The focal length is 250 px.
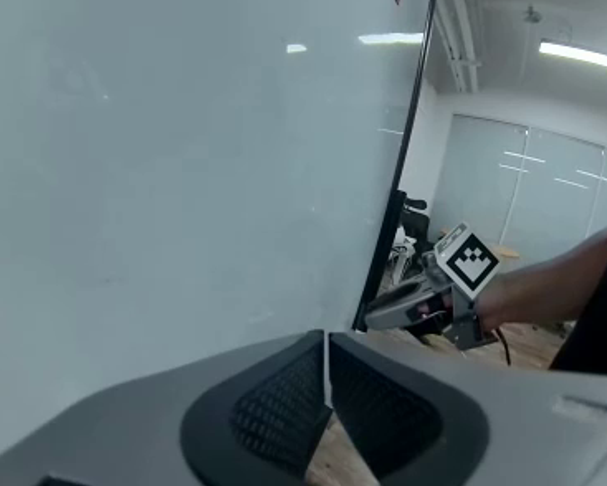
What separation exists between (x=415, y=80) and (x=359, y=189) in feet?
0.698

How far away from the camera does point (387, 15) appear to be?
0.670ft

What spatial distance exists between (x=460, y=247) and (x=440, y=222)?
347.6 cm

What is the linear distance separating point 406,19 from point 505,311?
0.417m

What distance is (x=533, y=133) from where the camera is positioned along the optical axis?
2.254 m

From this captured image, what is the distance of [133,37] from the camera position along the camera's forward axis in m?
0.078

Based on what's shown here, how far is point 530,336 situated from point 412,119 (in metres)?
3.123

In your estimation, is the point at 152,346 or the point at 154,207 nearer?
the point at 154,207

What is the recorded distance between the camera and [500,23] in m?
1.703

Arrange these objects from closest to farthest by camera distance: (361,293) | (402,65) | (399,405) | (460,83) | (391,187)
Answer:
(399,405)
(402,65)
(391,187)
(361,293)
(460,83)

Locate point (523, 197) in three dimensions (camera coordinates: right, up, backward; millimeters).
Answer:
(2818, 507, -2505)

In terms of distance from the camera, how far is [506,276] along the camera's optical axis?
284 millimetres

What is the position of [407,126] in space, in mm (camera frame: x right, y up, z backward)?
(160, 177, -337)

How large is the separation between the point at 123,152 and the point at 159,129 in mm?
21

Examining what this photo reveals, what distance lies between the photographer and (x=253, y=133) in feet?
0.495

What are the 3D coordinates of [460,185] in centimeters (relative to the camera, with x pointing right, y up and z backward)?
(217.3, 74.9, -301.4)

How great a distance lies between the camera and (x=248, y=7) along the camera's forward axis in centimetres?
10.7

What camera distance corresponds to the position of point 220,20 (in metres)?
0.101

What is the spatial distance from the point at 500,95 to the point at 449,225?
6.471ft

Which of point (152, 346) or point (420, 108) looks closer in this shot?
point (152, 346)

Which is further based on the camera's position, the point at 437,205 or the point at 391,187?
the point at 437,205

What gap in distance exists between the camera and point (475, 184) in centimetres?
287.7

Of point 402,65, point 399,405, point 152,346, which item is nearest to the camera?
point 399,405
